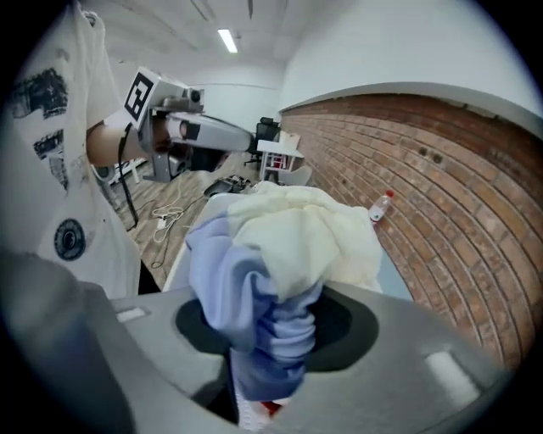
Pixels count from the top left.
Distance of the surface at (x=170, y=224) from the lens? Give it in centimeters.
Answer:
135.9
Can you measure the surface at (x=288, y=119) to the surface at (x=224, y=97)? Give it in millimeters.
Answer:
2478
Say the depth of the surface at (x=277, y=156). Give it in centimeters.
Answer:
169.1
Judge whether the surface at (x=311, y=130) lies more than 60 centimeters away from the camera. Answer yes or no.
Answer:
Yes
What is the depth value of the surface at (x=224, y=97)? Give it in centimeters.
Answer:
304.3
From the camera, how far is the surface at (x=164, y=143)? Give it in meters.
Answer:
0.135
